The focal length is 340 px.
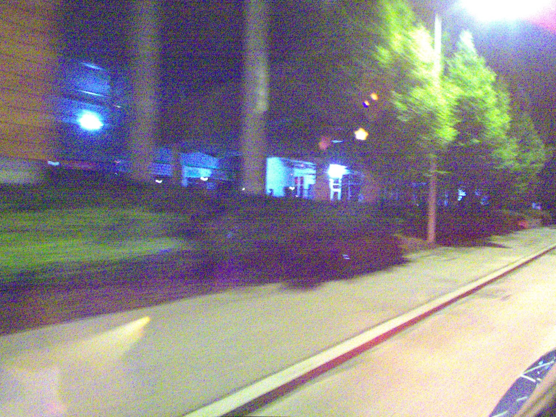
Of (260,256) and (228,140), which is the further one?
(228,140)

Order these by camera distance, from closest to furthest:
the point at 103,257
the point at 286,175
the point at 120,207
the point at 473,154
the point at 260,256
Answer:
the point at 103,257 → the point at 120,207 → the point at 260,256 → the point at 473,154 → the point at 286,175

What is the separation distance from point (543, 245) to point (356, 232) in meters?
7.91

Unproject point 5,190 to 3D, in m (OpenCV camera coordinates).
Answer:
(-5.01, -0.31, 6.00)

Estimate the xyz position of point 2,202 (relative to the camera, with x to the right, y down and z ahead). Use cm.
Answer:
(-457, -9, 542)

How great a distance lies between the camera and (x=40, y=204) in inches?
224

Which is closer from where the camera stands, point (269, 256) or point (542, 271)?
point (269, 256)

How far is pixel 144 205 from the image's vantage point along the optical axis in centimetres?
688

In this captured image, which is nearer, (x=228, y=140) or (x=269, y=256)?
(x=269, y=256)

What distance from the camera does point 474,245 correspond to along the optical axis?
40.4 ft

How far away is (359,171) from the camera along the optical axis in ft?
34.9

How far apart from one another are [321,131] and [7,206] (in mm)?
7198

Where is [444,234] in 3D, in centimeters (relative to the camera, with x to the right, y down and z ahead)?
(634, 95, 1368)

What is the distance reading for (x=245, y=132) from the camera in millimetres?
13167

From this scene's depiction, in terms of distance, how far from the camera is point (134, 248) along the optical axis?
4.87 m

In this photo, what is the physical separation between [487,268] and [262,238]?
213 inches

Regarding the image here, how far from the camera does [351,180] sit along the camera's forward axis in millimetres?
11422

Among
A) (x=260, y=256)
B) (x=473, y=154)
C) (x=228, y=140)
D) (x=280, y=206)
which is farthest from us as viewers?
(x=228, y=140)

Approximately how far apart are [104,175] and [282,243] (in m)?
4.71

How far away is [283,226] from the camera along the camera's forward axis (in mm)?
8278

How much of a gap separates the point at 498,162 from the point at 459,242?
187 inches

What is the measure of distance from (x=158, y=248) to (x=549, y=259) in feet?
36.4

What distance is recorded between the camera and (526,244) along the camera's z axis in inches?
528
